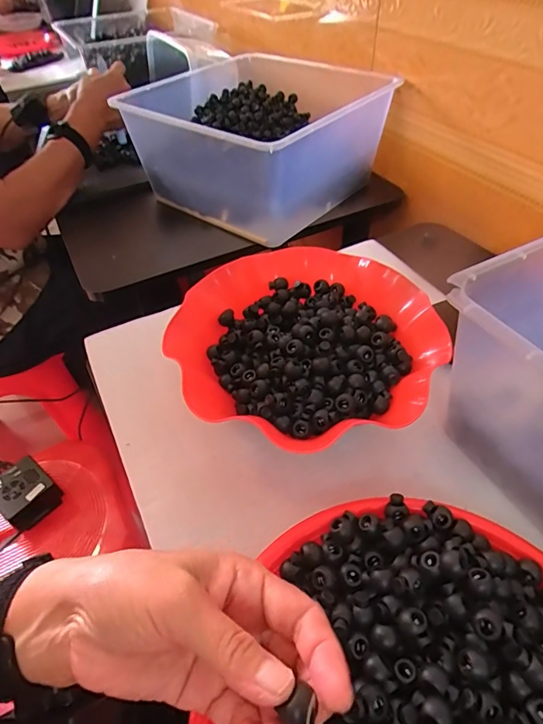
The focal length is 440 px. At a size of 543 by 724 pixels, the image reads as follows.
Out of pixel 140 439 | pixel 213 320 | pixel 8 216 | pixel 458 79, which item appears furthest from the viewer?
pixel 8 216

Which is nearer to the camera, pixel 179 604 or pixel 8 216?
pixel 179 604

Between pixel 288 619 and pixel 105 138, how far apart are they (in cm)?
84.0

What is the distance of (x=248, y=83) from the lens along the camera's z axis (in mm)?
758

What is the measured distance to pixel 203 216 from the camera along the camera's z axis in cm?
64.7

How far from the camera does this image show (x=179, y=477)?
35.2 centimetres

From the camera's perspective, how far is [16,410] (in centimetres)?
131.8

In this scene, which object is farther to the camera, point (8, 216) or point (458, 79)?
point (8, 216)

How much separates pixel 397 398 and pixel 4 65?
140.2 cm

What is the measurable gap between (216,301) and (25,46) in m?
1.40

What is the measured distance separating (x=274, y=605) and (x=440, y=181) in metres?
0.62

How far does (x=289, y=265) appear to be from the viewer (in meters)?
0.45

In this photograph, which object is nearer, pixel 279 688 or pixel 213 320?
pixel 279 688

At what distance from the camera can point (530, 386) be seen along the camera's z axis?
1.232ft

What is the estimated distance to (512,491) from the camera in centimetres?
32.2

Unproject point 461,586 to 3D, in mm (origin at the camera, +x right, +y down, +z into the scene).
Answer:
(108, 128, 249)

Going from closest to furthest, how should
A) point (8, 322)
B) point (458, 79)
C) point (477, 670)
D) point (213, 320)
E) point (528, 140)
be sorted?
1. point (477, 670)
2. point (213, 320)
3. point (528, 140)
4. point (458, 79)
5. point (8, 322)

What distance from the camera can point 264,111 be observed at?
72.2 centimetres

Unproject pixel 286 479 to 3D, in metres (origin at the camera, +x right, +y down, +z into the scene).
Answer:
(0.012, 0.093, 0.346)

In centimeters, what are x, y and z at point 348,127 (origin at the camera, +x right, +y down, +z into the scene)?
(10.0, -30.4, 56.8)

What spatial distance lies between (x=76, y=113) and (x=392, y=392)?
678 millimetres

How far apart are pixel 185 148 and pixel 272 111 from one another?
0.740ft

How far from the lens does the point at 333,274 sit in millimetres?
445
